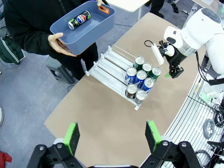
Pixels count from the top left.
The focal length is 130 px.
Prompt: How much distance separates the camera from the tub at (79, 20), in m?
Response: 0.540 metres

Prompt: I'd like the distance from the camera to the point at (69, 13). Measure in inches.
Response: 20.4 inches

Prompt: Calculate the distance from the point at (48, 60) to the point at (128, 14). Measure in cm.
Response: 168.6 centimetres

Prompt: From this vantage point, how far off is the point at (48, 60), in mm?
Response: 1404 millimetres

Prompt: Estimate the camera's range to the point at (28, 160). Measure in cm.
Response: 132.9 centimetres

